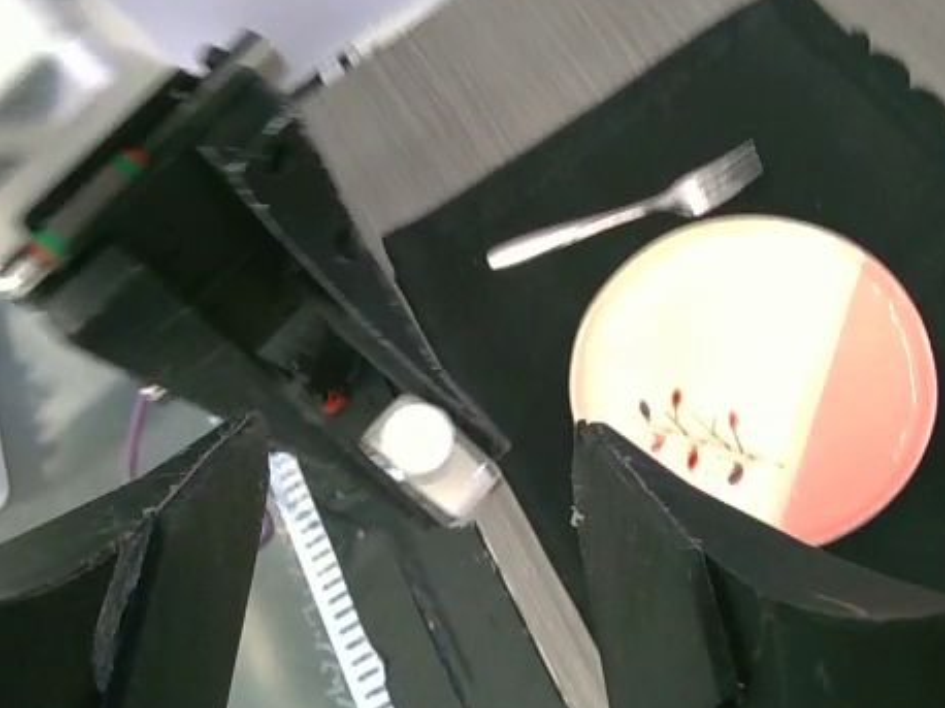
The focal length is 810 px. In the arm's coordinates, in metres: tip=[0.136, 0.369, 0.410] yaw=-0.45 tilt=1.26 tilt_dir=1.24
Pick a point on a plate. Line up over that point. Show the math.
Plate: at (750, 347)
Spot straight below the gripper: (652, 576)
Error right in the image ≈ 0.072 m
Error up in the image ≈ 0.134 m
Image right, in the arm's axes = (cos(yaw), sin(yaw)) = (cos(-0.45), sin(-0.45)) = (0.900, -0.435)
Image up, in the arm's axes = (-sin(yaw), cos(yaw)) = (0.435, 0.900)
Move = error right × image right + error up × image up = 0.072 × (0.900, -0.435) + 0.134 × (0.435, 0.900) = (0.123, 0.089) m
New position = tip + move = (0.136, 0.369) + (0.123, 0.089) = (0.259, 0.458) m
Distance to move = √(0.123² + 0.089²) = 0.152 m
Lined up before moving (within 0.02 m)? 0.152 ≥ 0.02, so no
